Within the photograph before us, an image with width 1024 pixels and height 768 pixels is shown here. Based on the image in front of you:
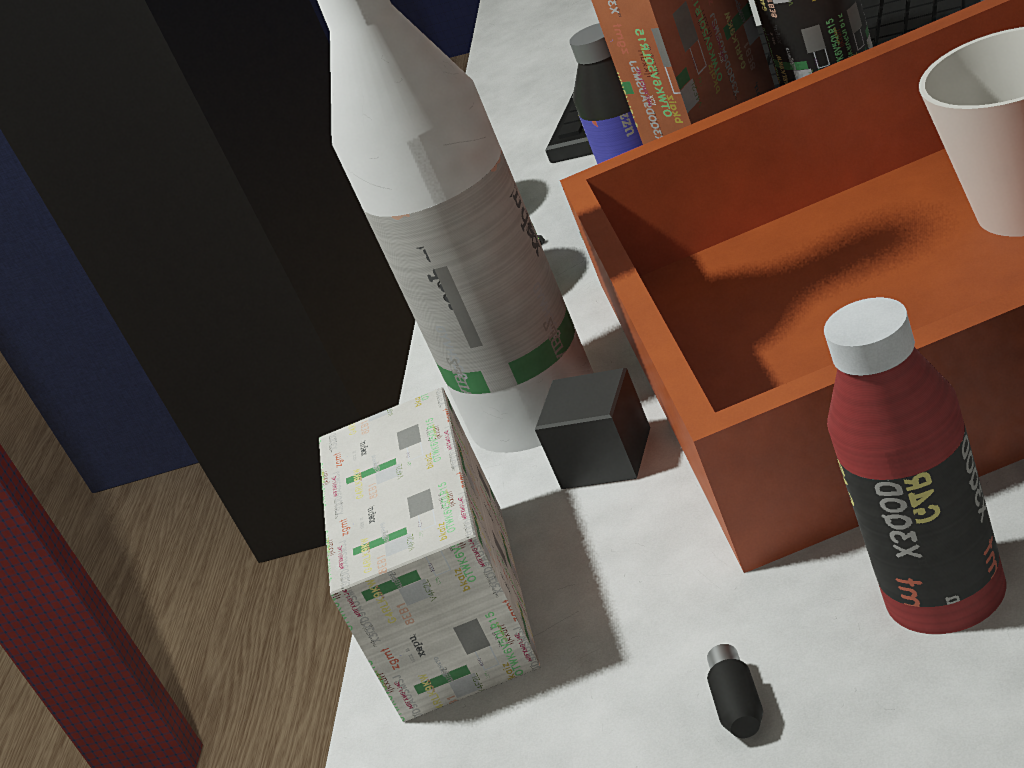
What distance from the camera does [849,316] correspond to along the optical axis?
1.850 ft

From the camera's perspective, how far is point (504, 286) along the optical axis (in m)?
0.773

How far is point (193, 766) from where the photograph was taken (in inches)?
85.39

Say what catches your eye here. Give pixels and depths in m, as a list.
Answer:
- box (422, 557): 0.637 m
- block (593, 429): 0.750 m

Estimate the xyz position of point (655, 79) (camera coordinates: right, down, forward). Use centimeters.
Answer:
(8.4, -17.9, 90.9)

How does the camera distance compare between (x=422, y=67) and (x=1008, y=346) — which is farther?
(x=422, y=67)

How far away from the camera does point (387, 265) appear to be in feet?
8.917

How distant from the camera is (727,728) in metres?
0.595

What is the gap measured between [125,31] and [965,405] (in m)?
1.630

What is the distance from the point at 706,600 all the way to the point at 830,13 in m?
0.404

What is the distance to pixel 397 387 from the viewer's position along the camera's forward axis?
2583 mm

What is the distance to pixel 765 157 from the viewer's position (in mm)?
899

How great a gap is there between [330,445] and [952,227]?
0.361 m

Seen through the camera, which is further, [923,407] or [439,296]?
[439,296]

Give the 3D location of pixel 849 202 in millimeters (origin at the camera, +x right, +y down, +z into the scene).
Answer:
(198, -106, 904)

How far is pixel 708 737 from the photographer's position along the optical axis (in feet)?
1.991

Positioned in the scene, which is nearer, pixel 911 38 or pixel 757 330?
pixel 757 330

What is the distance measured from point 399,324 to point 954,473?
7.070 ft
